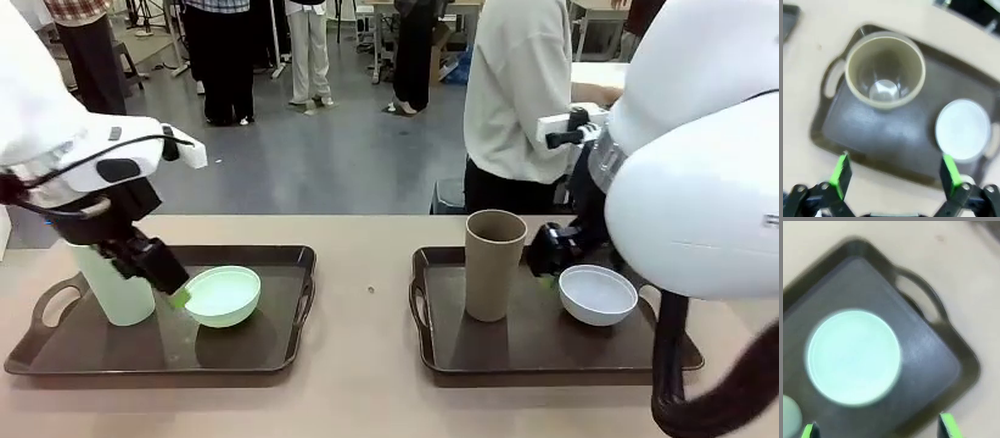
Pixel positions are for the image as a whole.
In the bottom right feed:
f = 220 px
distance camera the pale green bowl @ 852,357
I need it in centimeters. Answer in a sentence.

Measured from the camera, the pale green bowl @ 852,357 is 27.6 cm away.

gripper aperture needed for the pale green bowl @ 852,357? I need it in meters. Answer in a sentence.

To grasp the pale green bowl @ 852,357, the gripper must open about 0.114 m.

